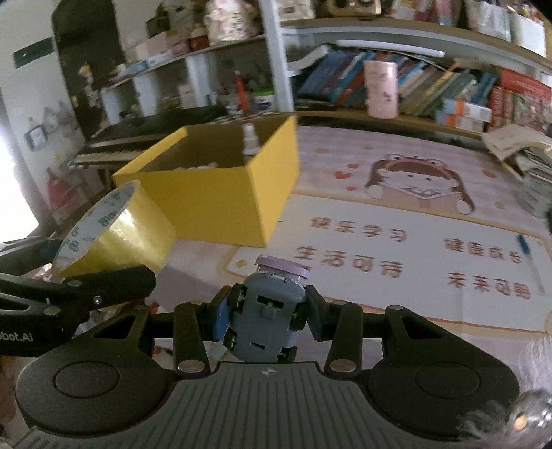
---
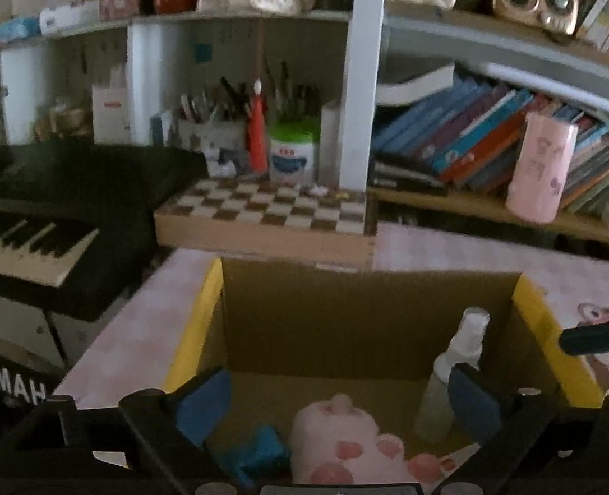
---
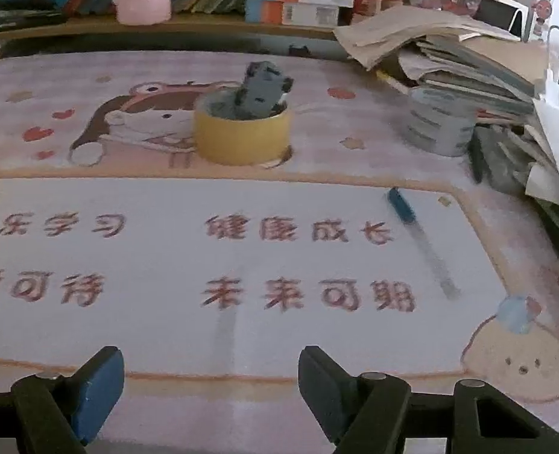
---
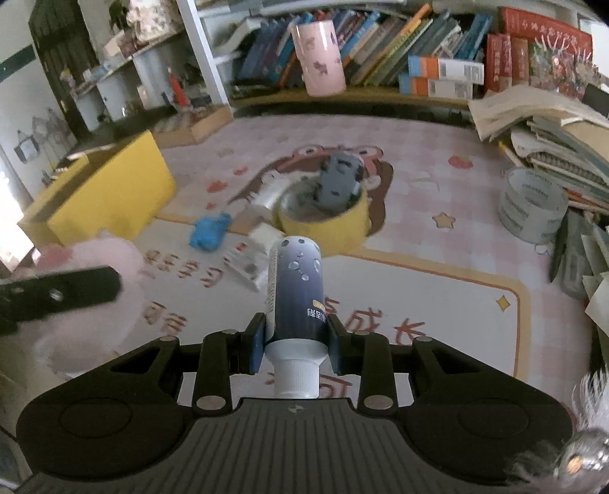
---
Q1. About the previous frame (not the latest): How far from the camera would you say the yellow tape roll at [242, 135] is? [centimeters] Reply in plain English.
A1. The yellow tape roll at [242, 135] sits 37.5 centimetres from the camera.

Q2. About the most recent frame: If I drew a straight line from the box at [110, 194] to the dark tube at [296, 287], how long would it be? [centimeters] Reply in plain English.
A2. The direct distance between the box at [110, 194] and the dark tube at [296, 287] works out to 33.4 centimetres.

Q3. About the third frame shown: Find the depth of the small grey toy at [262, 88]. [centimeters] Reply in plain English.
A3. The estimated depth of the small grey toy at [262, 88] from the camera is 39.5 centimetres.

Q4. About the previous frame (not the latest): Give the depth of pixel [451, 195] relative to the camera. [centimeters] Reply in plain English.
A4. The z-distance from the camera to pixel [451, 195] is 39.8 centimetres.

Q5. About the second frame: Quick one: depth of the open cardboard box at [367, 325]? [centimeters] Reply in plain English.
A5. Looking through the camera, the open cardboard box at [367, 325] is about 32.0 centimetres away.

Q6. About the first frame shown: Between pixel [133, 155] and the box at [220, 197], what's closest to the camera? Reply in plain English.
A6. Comparing how far pixel [133, 155] and the box at [220, 197] are from the camera, the nearer is the box at [220, 197].

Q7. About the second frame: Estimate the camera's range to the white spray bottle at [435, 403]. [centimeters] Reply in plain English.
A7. The scene depth at the white spray bottle at [435, 403] is 27.0 centimetres.

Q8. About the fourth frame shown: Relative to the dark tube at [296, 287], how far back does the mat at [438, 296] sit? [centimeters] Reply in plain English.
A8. The depth gap between the dark tube at [296, 287] and the farther mat at [438, 296] is 8.3 centimetres.

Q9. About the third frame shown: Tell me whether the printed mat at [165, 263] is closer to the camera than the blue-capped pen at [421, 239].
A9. Yep

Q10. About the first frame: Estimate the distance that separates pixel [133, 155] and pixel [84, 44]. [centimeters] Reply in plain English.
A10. A straight line from pixel [133, 155] to pixel [84, 44] would be 167.0 centimetres long.

